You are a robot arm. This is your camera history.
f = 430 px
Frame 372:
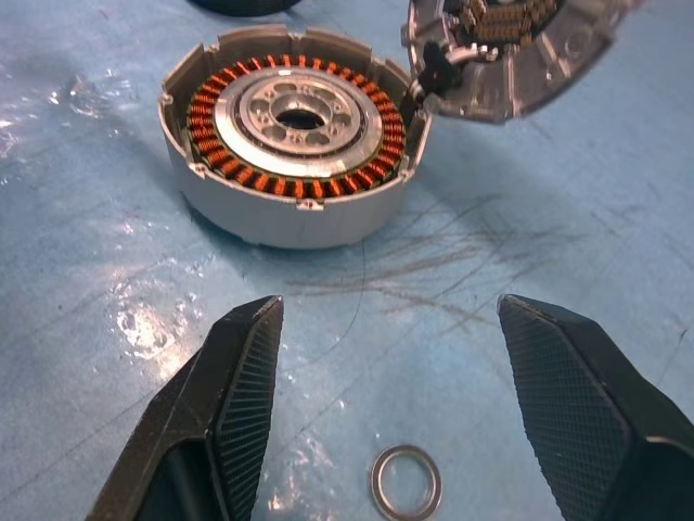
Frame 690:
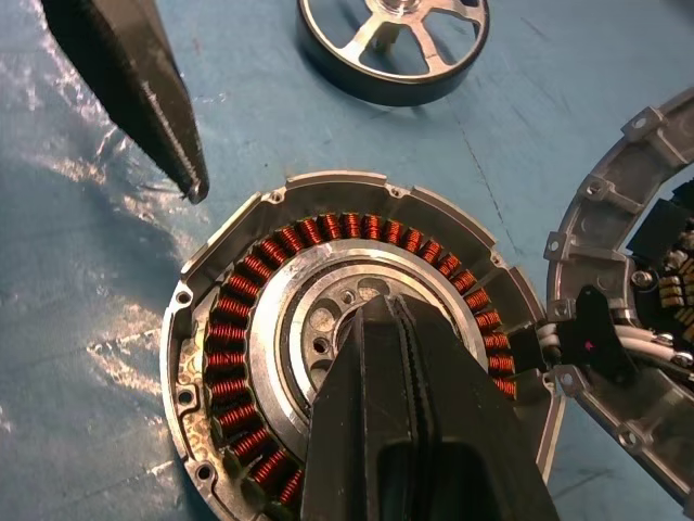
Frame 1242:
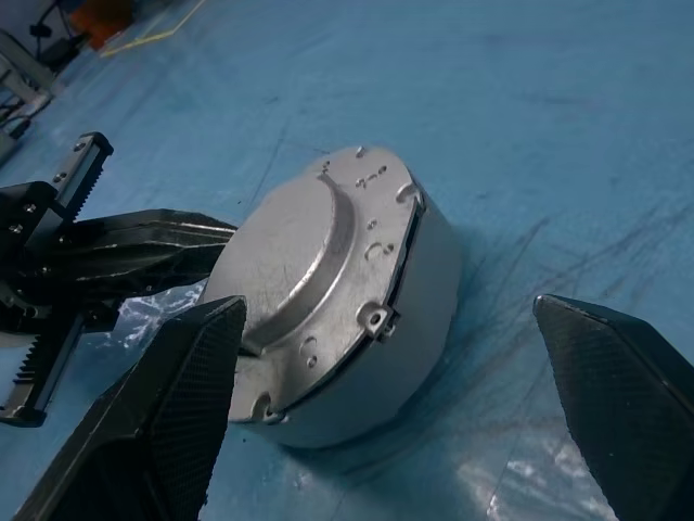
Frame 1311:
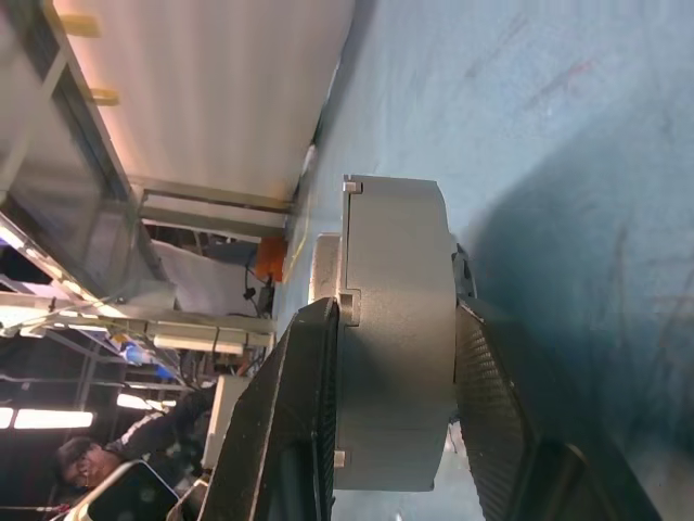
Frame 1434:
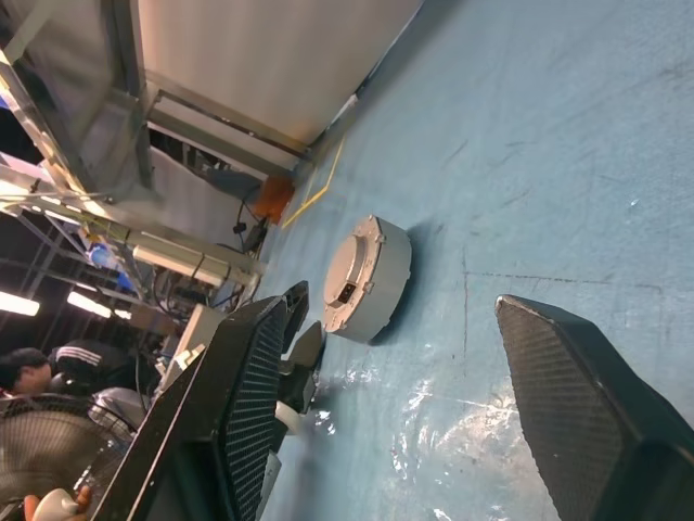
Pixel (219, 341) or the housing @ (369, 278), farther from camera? The housing @ (369, 278).
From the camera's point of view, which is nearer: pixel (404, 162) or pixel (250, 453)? Pixel (250, 453).
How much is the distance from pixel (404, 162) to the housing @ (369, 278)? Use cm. Roughly 17.3cm.
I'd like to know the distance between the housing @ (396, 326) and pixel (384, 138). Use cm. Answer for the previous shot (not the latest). Roughly 27.5cm.
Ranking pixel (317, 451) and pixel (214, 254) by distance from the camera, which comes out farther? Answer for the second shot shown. Pixel (214, 254).
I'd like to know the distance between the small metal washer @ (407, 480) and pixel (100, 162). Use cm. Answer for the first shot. Roughly 16.4cm.
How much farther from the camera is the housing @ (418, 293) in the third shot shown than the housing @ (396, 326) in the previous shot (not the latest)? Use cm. 2.2cm.
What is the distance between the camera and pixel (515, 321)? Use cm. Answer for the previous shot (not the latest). Roughly 7.8cm.
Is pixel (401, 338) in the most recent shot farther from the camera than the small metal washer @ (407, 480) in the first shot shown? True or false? True.
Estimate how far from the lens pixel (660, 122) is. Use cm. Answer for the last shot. Roughly 16.5cm.
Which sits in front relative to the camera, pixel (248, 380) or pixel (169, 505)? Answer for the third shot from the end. Pixel (169, 505).
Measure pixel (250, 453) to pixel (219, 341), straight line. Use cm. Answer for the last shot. Roughly 2.0cm.
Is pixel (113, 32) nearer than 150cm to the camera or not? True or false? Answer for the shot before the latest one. True.
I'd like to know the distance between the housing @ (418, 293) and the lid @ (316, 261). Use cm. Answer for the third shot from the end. Roughly 2.7cm.
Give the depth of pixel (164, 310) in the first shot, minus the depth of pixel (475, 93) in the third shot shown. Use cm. -6.6cm.
